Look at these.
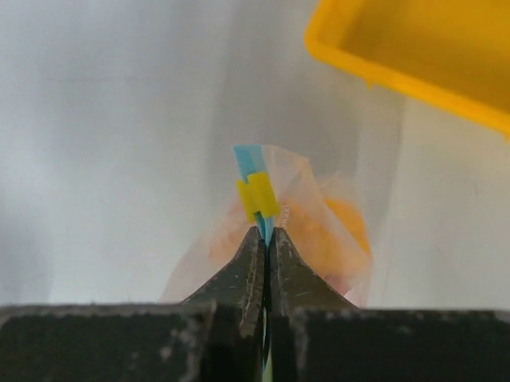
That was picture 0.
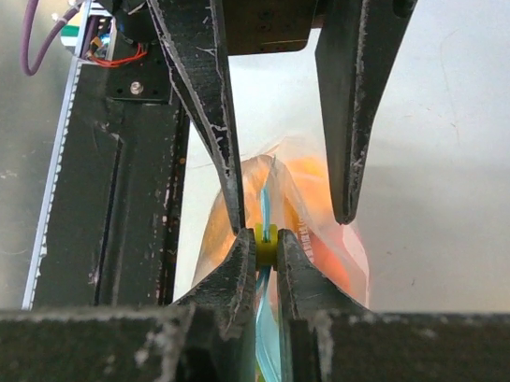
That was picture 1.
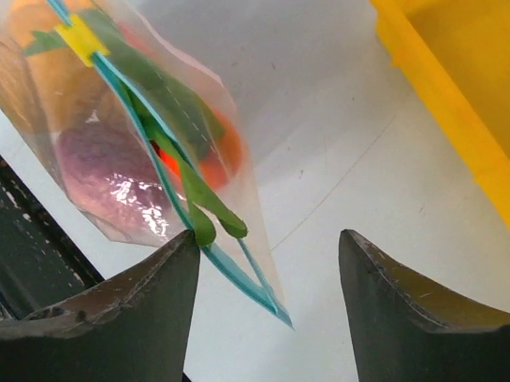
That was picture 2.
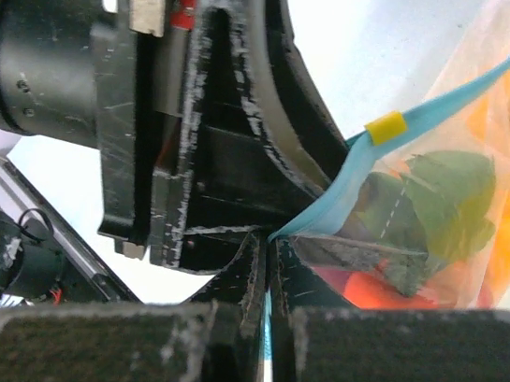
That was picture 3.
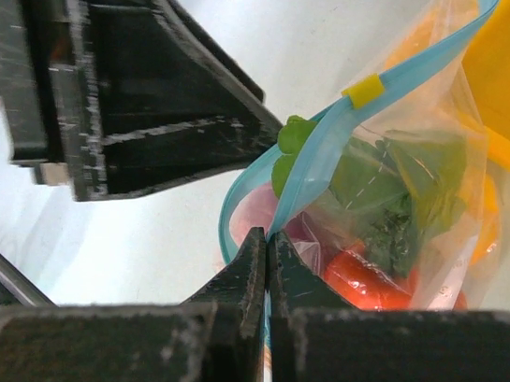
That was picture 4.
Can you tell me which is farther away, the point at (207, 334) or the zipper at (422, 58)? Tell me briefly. My answer is the zipper at (422, 58).
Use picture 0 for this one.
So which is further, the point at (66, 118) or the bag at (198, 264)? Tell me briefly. I'd go with the point at (66, 118).
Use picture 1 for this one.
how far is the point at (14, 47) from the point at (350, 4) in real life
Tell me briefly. I'd say 19.1 inches.
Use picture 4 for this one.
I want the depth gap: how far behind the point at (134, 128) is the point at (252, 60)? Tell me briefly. It's 11.7 inches deeper.
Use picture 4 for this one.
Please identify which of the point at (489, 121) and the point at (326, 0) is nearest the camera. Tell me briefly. It's the point at (489, 121).
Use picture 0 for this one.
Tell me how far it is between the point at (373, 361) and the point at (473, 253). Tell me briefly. I'd say 14.2 inches.
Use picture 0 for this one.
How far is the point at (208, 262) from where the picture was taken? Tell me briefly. Estimated at 16.3 inches.
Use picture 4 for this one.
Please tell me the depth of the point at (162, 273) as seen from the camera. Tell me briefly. Close to 16.3 inches.
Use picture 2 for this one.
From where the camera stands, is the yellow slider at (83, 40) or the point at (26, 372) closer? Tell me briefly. It looks like the point at (26, 372) is nearer.
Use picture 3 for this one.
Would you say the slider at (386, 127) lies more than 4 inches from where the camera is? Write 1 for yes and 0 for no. 1
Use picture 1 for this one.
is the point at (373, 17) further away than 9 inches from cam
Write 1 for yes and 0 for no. 0
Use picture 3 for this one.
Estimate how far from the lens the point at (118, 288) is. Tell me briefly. Looks like 19.0 inches.
